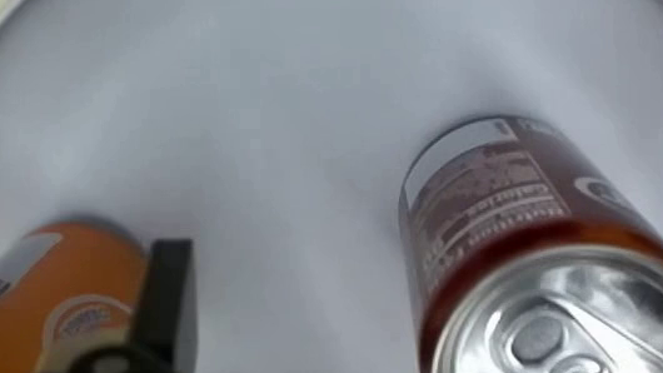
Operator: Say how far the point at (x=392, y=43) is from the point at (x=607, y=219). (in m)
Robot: My estimate is 0.101 m.
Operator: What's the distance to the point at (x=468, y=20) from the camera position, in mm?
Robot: Estimated at 255 mm.
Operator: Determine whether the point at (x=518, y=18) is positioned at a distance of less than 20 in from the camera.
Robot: Yes
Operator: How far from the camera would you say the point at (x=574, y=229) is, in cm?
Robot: About 16.9 cm from the camera.
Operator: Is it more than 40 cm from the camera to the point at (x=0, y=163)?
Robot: No
